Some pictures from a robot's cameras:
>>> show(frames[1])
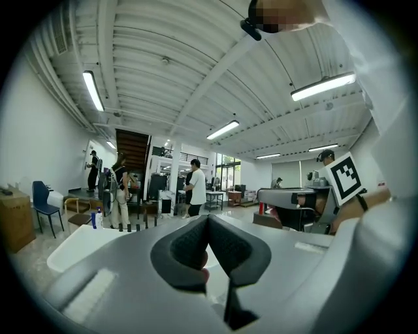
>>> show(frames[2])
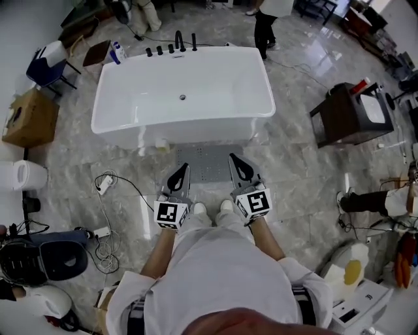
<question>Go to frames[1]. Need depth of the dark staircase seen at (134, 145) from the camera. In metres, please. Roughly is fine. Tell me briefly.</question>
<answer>Estimated at 3.3 meters.</answer>
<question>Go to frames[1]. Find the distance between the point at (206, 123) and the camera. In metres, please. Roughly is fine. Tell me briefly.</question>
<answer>Its depth is about 2.8 meters.</answer>
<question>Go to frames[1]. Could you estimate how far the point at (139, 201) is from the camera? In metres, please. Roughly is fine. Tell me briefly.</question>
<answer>Roughly 2.5 meters from the viewpoint.</answer>
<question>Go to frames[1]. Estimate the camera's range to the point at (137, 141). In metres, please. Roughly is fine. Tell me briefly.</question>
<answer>Maybe 3.3 meters.</answer>
